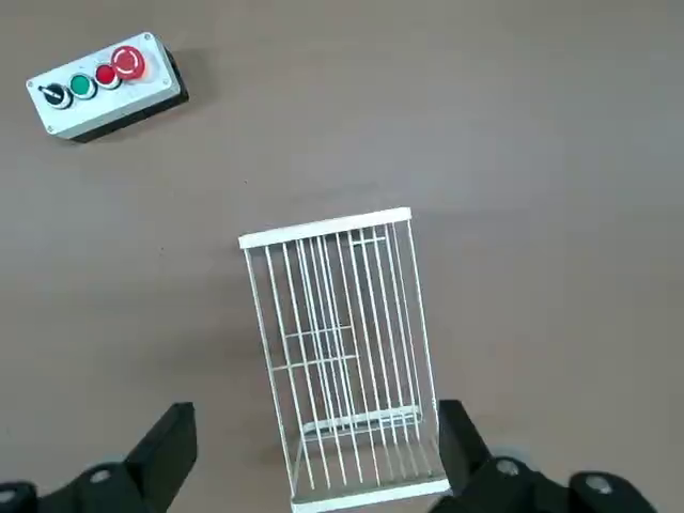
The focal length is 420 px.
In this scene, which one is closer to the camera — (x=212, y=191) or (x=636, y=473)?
(x=212, y=191)

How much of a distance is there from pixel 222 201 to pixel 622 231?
578 millimetres

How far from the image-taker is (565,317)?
0.61m

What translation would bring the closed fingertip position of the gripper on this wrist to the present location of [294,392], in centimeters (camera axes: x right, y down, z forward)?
(-6.0, 13.4, 42.4)

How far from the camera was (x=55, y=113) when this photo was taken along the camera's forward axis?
516 mm

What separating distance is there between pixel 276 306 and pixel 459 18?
0.48 meters

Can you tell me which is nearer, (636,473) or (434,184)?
(434,184)

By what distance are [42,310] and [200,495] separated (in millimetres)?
363

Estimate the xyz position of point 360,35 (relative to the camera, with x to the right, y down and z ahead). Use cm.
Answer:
(2.4, -30.8, 56.9)

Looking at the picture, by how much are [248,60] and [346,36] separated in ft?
0.46

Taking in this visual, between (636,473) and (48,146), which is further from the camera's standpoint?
(636,473)

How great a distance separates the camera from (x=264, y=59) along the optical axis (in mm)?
570

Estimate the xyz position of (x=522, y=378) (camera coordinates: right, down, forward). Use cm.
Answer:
(26.7, 18.1, 61.6)

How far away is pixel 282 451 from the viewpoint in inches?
24.58

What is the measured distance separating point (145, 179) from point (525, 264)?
0.56 m

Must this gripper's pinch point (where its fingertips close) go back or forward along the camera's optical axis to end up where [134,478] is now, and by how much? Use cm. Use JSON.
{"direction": "back", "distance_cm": 5.3}

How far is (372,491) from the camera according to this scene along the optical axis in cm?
47.0

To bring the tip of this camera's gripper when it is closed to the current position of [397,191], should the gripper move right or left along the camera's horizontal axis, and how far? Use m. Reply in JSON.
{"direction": "right", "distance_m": 0.085}

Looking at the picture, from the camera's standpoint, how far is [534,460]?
2.063 feet

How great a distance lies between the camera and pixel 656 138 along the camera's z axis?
58.4 centimetres

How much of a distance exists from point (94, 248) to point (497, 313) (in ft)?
1.94

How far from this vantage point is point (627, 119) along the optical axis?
22.90 inches

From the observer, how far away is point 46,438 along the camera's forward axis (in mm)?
617

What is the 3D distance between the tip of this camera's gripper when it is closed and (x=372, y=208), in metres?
0.46

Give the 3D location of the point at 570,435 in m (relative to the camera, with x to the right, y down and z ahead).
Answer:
(0.345, 0.270, 0.625)
